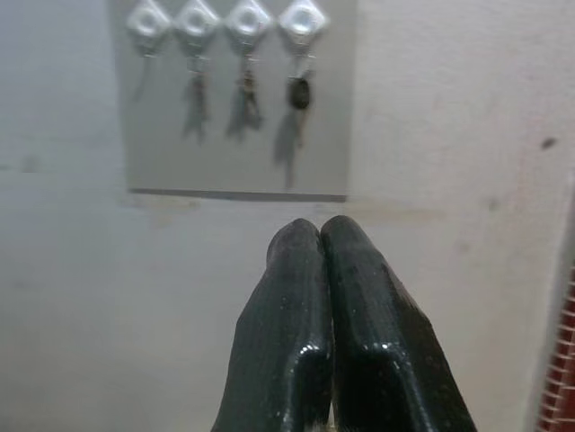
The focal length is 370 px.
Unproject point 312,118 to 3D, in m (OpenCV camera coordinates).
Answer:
(0.027, -0.106, 0.412)

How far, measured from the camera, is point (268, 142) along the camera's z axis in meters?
0.43

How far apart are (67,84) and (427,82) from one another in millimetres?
426

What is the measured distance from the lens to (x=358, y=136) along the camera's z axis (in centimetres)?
41.4

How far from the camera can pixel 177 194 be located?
0.47m

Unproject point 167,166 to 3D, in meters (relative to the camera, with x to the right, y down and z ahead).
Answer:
(-0.152, -0.057, 0.458)

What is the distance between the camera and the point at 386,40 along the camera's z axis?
384mm

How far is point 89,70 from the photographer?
43.6cm

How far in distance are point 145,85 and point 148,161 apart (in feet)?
0.30

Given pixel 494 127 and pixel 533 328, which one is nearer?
pixel 494 127

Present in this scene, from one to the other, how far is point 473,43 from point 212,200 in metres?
0.34

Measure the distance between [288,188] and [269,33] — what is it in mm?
172

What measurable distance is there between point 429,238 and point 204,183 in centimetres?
28.6

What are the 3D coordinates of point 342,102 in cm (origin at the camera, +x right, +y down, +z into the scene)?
(6.1, -12.2, 40.5)

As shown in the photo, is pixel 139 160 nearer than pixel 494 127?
No

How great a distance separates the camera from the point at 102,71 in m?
0.43

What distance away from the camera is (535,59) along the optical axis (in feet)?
1.25

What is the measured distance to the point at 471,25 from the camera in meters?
0.38

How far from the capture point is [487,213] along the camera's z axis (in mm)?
425

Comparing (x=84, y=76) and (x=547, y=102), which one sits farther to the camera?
(x=84, y=76)

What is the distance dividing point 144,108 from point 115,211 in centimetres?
14.6
